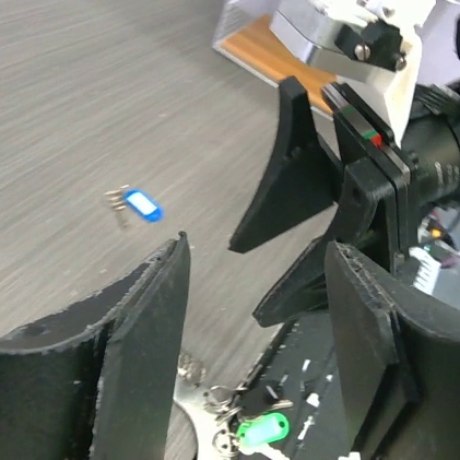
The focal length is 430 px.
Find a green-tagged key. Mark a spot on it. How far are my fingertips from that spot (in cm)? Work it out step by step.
Where the fingertips would meet: at (260, 252), depth ≈ 14.9 cm
Green-tagged key: at (270, 427), depth ≈ 37.7 cm
Forward = object depth - fingertip depth = 37.7 - 14.9 = 22.8 cm
Right of the fingertips ≈ 0.4 cm
Down from the fingertips ≈ 18.3 cm
Straight-line distance = √(forward² + right² + down²) = √(22.8² + 0.4² + 18.3²) = 29.2 cm
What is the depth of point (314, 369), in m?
0.431
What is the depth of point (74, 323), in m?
0.076
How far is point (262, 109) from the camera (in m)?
0.674
